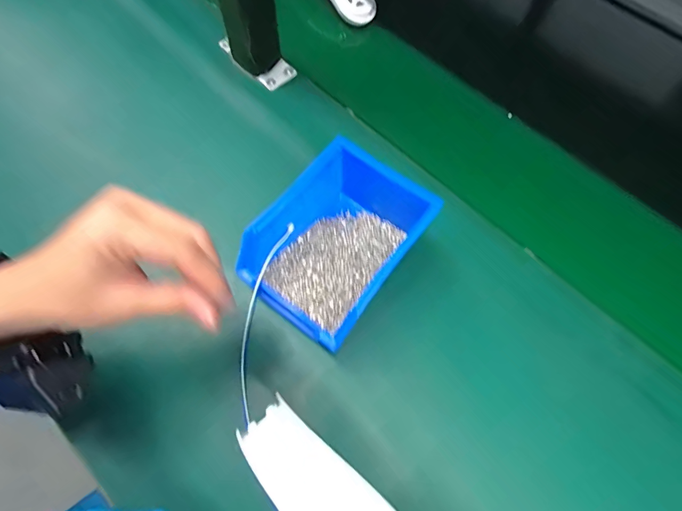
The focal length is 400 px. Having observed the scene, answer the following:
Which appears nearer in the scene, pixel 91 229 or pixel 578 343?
pixel 91 229

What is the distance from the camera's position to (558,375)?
0.344 meters

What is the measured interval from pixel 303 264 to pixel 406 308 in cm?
10.1

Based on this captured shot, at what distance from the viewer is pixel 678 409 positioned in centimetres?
32.9

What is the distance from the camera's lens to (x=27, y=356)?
229 mm

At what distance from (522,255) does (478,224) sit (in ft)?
0.160

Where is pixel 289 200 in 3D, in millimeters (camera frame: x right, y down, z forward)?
(-42, -44, 320)

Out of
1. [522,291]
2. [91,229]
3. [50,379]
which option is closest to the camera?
[91,229]

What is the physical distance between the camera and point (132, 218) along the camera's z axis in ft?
0.650

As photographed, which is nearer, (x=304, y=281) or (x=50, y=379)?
(x=50, y=379)

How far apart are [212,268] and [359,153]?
182 millimetres

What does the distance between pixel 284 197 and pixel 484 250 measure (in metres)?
0.191

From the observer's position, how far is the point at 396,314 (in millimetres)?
359

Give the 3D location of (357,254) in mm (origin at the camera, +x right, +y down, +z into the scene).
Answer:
(15, -1, 364)

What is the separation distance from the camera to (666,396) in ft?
1.084

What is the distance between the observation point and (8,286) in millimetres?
212

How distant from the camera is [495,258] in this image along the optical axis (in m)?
0.369

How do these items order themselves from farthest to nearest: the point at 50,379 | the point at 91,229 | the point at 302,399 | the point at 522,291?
the point at 522,291, the point at 302,399, the point at 50,379, the point at 91,229

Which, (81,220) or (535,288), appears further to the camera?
(535,288)

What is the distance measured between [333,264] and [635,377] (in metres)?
0.273

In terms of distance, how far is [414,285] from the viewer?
1.202ft

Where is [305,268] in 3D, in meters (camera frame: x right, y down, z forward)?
(-0.032, 0.011, 0.350)

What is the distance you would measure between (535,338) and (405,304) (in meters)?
0.117
